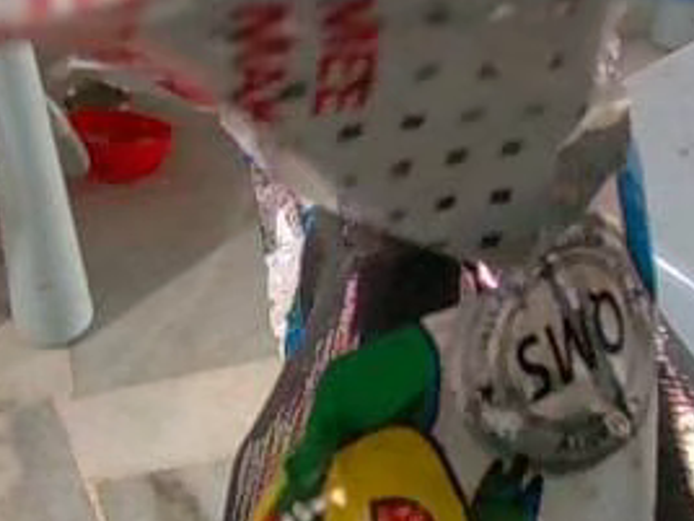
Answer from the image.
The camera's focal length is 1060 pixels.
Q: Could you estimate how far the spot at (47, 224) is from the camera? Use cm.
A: About 110 centimetres from the camera.
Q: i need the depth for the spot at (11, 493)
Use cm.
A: Depth: 109 centimetres.
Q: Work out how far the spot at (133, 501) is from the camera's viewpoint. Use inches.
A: About 42 inches from the camera.
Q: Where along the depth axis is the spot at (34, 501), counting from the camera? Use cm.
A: Approximately 108 centimetres.
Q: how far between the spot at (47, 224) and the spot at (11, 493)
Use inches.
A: approx 11 inches
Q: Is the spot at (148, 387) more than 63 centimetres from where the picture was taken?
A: yes
